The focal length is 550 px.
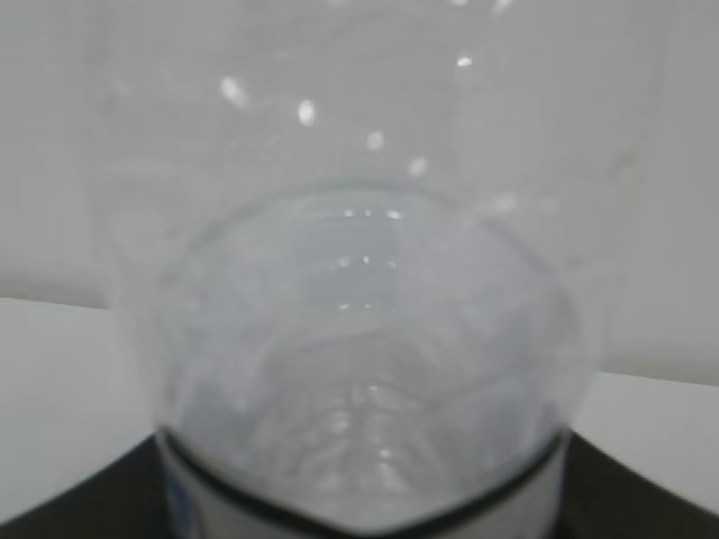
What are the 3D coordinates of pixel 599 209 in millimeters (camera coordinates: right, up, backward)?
(106, 18, -247)

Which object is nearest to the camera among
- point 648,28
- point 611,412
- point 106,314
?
point 648,28

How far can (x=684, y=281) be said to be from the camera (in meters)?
0.250

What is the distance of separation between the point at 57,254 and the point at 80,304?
3.5 centimetres

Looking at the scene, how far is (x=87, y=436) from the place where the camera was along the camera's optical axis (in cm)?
23.9

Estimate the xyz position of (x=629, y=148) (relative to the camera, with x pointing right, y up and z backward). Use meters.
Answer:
(0.107, 0.040, -0.223)

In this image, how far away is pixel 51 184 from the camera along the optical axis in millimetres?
284

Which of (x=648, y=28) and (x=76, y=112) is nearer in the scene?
(x=648, y=28)

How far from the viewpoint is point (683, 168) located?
22.2cm

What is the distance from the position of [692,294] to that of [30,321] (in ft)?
1.097

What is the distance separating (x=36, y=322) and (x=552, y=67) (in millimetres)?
286

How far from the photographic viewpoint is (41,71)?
0.249 metres

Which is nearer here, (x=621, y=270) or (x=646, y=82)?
(x=646, y=82)

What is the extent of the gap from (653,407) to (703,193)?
9.6 cm

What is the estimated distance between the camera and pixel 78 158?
27.5cm

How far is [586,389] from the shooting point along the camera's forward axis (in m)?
0.258

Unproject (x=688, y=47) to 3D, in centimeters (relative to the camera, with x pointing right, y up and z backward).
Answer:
(11.6, 7.2, -19.8)

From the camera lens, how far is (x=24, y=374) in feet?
0.883

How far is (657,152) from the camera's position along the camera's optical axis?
221 millimetres

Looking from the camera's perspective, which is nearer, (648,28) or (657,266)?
(648,28)

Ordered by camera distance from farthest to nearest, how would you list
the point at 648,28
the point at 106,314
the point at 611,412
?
the point at 106,314 → the point at 611,412 → the point at 648,28
